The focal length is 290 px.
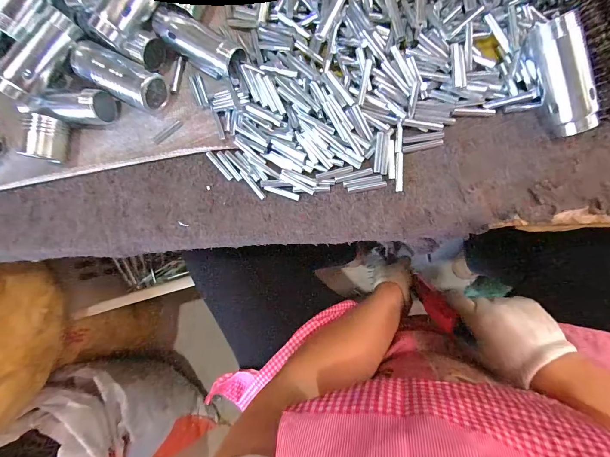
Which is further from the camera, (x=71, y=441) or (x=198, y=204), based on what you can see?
(x=71, y=441)

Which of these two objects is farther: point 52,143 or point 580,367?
point 580,367

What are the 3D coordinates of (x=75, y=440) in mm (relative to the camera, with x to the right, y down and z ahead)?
(-413, 382, 523)

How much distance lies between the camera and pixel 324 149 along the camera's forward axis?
0.211m

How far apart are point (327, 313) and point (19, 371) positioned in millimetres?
499

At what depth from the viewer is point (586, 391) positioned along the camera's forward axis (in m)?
0.264

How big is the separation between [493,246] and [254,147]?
2.305 feet

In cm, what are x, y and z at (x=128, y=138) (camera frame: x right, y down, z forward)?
(-14.5, -7.4, 24.0)

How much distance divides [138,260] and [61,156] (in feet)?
1.773

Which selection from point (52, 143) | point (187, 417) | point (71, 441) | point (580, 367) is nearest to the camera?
point (52, 143)

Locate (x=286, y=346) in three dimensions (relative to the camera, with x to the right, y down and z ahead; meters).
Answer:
(-0.023, 0.149, 0.367)

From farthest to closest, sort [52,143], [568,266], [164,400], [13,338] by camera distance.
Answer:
[164,400] → [568,266] → [13,338] → [52,143]

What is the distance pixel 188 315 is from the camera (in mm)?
917

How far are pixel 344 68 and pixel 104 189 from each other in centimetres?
21.5

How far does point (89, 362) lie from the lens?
64.3cm

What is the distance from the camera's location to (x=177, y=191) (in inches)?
9.24

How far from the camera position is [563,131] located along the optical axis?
0.618 feet

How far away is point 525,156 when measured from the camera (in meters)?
0.201

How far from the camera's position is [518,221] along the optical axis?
20.4 cm

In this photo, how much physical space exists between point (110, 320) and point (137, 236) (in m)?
0.584

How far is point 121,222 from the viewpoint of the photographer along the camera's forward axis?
24.4 centimetres

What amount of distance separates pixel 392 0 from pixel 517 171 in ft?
0.471
